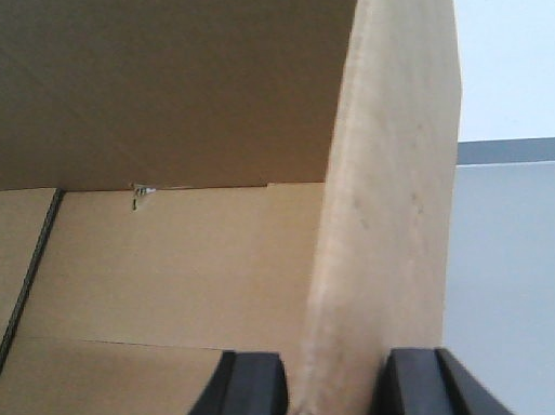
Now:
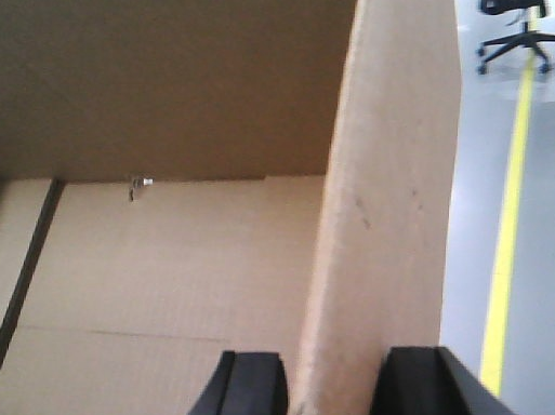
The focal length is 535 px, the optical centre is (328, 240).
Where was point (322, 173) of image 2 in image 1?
[322, 176]
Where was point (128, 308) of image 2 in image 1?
[130, 309]
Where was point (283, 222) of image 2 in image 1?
[285, 223]
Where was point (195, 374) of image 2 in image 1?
[197, 374]
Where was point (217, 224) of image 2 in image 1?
[219, 225]
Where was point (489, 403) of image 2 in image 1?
on the gripper
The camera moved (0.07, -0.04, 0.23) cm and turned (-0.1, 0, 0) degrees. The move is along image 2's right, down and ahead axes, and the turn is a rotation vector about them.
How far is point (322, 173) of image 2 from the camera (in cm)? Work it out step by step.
Same point in image 1: (322, 176)
Lens distortion: small
With the camera's turn undone = (322, 176) rotated by (0.1, 0, 0) degrees = (322, 175)
Parallax in y = 175 − 173 = 2 px, too small to triangulate
Depth ≈ 37.5 cm
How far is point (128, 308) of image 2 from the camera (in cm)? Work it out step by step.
Same point in image 1: (130, 309)
Lens distortion: small
With the camera's turn undone = (130, 309) rotated by (0.1, 0, 0) degrees = (130, 308)
Parallax in x = 130 − 128 = 2 px, too small to triangulate
Depth ≈ 37.5 cm
